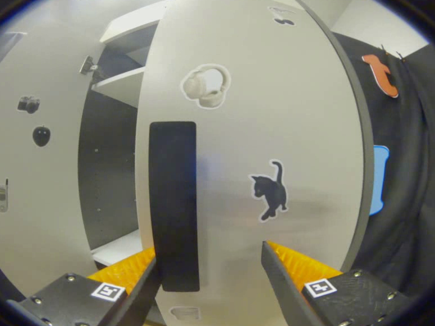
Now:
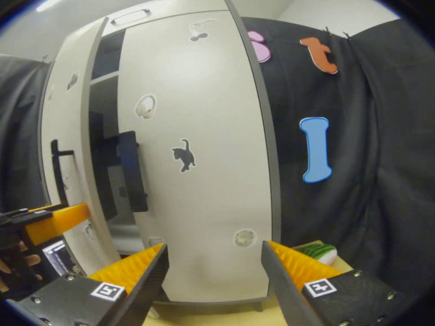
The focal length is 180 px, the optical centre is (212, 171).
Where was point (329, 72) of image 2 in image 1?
[391, 95]
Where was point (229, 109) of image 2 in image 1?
[336, 124]
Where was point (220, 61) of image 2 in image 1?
[319, 57]
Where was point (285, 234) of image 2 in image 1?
hidden
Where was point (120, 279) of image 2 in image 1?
on the gripper
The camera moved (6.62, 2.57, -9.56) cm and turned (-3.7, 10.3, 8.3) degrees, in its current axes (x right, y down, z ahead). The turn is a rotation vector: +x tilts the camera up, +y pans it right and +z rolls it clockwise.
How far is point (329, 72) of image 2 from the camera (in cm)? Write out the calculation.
In image 1: (391, 95)
Lens distortion: too large to triangulate
Depth by eye ≈ 55.6 cm
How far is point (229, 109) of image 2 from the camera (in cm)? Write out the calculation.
In image 1: (336, 124)
Lens distortion: too large to triangulate
Depth by eye ≈ 26.5 cm
